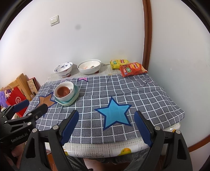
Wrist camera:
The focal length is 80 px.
The spot at pixel <70, 128> is how far from the camera? Use mm. -> 83 millimetres
The spot at pixel <129, 96>: more than 900 millimetres from the lens or not? Return a boolean. -> false
Estimate how far from the lens the checked cloth at <144, 94> is. Use mm. -> 417 millimetres
Which is nearer to us in this shot, the spot at pixel <50, 61> or the spot at pixel <140, 73>? -> the spot at pixel <140, 73>
Depth reading at the spot at pixel <140, 36>? Use mm. -> 589 millimetres
So how far away from us is the spot at pixel <138, 85> in this picture? Use mm. -> 475 millimetres
What depth would a depth sensor at the camera report for the spot at pixel <148, 131>? Use mm. -> 72 millimetres
